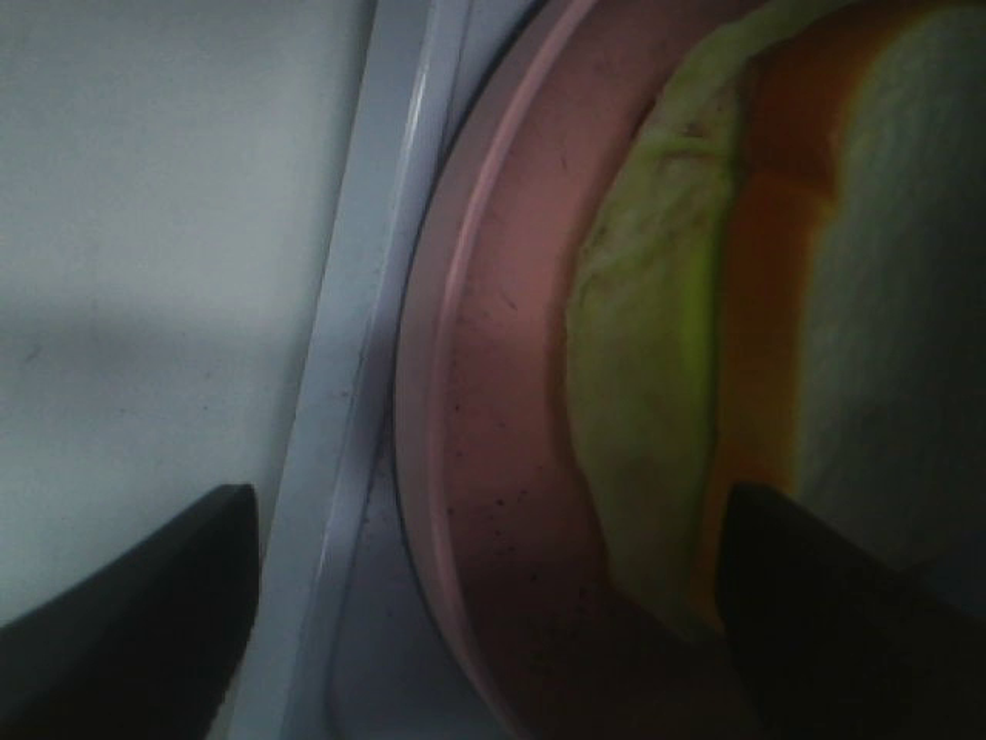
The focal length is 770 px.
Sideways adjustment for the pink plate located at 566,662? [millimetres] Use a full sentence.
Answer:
For the fingers to line up with the pink plate, the hand should shift 18 mm to the right.
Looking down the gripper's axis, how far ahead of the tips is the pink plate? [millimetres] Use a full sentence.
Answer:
Along where the gripper points, the separation between its tips and the pink plate is 41 mm.
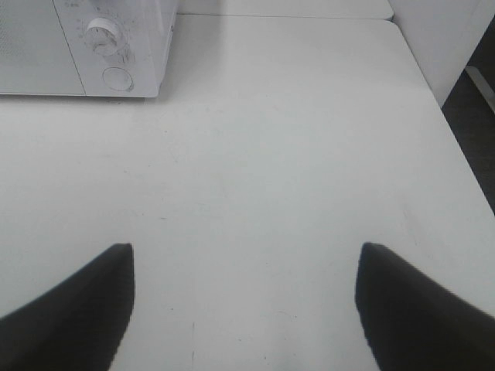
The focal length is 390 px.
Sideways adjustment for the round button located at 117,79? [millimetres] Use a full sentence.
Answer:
For the fingers to line up with the round button located at 117,79, the hand should shift 154 mm to the left.
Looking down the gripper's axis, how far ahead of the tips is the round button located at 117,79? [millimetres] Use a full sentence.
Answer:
Along where the gripper points, the separation between its tips and the round button located at 117,79 is 399 mm.
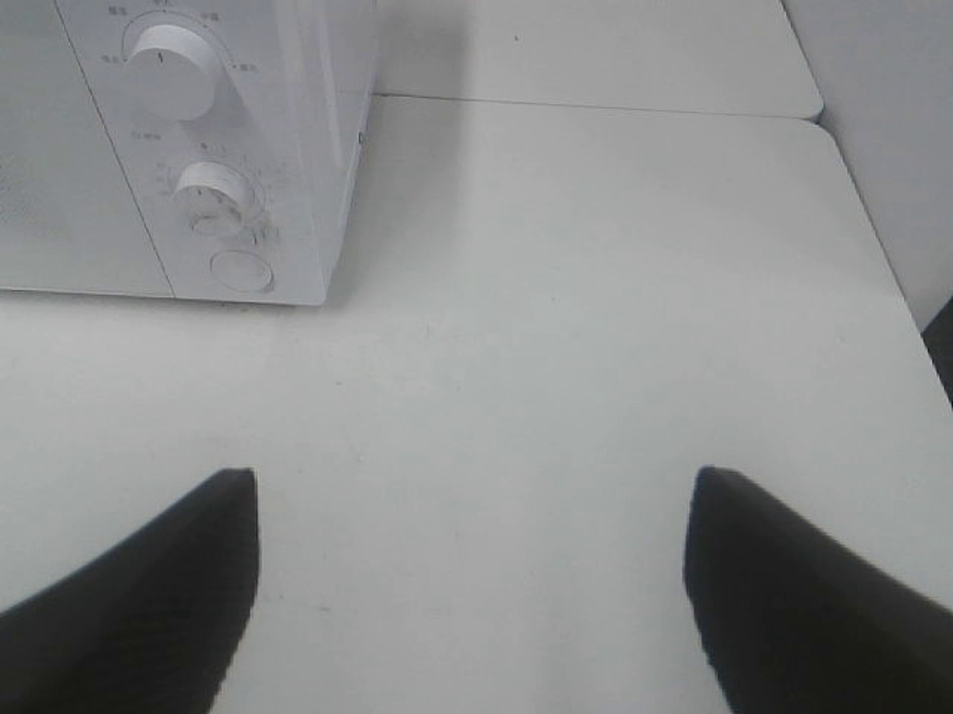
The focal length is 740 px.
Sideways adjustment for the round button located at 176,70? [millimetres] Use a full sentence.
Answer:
For the fingers to line up with the round button located at 176,70, the hand should shift 122 mm to the left.
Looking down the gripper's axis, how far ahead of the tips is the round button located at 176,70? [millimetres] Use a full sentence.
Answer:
Along where the gripper points, the separation between its tips and the round button located at 176,70 is 236 mm.
